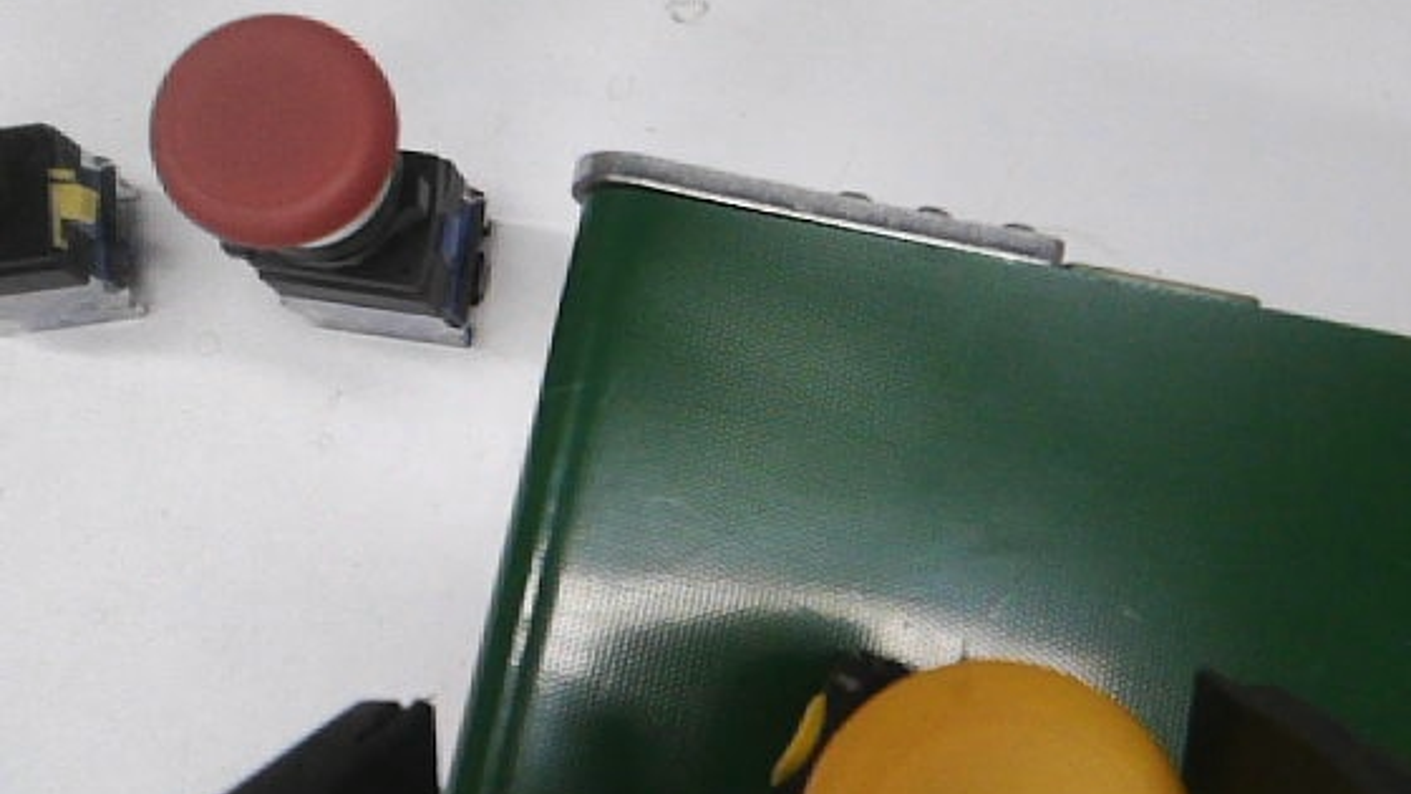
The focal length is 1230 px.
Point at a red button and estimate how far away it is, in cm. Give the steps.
Location: (270, 114)
Endpoints: (152, 132), (396, 132)
Size in the image = 396 - 152 = 244 px
Physical size ≈ 3.7 cm
Depth = focal length × physical size / size in the image = 1230 × 3.7 / 244 = 18.7 cm
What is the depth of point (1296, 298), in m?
0.272
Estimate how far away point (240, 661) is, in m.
0.254
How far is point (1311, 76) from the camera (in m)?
0.280
